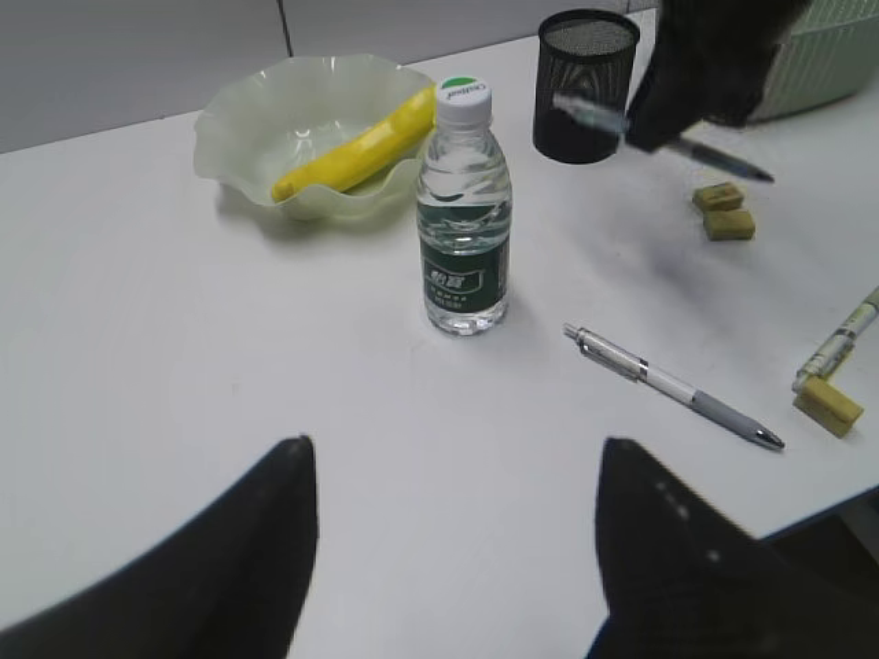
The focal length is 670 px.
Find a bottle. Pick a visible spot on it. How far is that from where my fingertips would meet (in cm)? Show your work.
Where the fingertips would meet: at (452, 481), depth ≈ 12.0 cm
Bottle: at (464, 192), depth ≈ 37.4 cm
Ahead = object depth - fingertip depth = 37.4 - 12.0 = 25.4 cm
Right of the fingertips ≈ 1.2 cm
Down from the fingertips ≈ -9.3 cm
Straight-line distance = sqrt(ahead^2 + right^2 + down^2) = sqrt(25.4^2 + 1.2^2 + (-9.3)^2) = 27.1 cm
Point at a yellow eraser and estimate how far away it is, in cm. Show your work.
Location: (828, 405)
Edge pixels: (817, 420), (838, 392)
Apparent size = sqrt((838 - 817)^2 + (420 - 392)^2) = 35 px
Actual size ≈ 2.1 cm
Distance = focal length * actual size / apparent size = 670 * 2.1 / 35 = 40.2 cm
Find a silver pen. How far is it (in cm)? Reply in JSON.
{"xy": [594, 346], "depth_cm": 44.0}
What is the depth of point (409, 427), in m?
0.41
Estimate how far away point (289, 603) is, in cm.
10.3
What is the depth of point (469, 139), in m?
0.36
